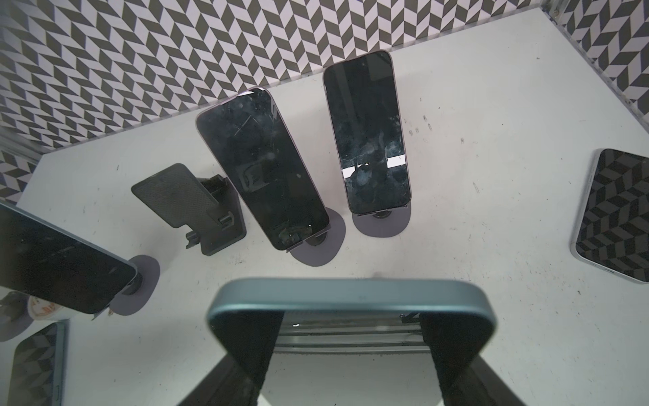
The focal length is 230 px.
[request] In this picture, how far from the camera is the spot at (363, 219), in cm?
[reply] It's roughly 31.5 centimetres from the lens.
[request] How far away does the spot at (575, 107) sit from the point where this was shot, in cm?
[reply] About 32.0 centimetres from the camera.
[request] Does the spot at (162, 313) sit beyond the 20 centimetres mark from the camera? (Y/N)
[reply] Y
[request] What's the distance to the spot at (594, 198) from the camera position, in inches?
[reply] 10.2 inches from the camera.
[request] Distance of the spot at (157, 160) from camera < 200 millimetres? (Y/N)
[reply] N
